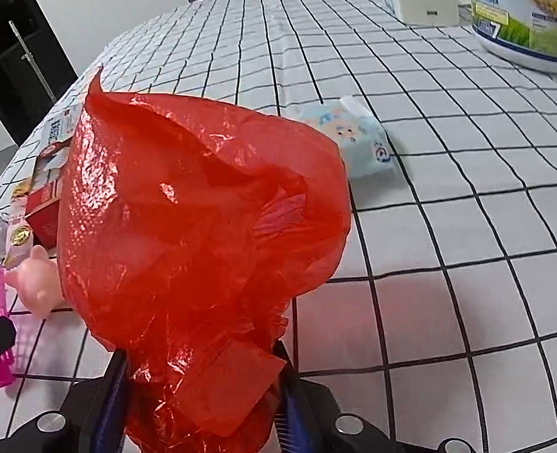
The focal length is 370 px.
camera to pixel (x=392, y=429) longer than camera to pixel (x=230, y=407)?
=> yes
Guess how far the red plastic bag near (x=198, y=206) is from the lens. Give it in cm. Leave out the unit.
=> 8.8
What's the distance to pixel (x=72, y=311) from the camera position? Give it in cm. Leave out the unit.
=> 19.5
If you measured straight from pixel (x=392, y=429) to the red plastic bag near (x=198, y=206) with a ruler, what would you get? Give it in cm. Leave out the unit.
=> 11.2
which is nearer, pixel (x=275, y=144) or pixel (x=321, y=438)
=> pixel (x=321, y=438)
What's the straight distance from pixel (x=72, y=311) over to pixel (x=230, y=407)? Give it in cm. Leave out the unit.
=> 15.5
